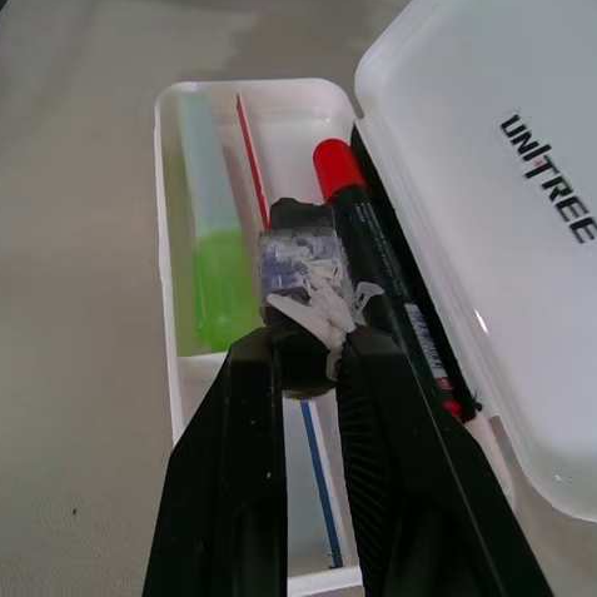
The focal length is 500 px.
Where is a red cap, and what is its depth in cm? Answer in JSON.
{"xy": [334, 159], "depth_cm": 21.0}
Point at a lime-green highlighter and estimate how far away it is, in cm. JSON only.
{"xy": [228, 316], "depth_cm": 16.6}
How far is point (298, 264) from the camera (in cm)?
10.2
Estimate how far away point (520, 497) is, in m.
0.151
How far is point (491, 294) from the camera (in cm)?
15.2
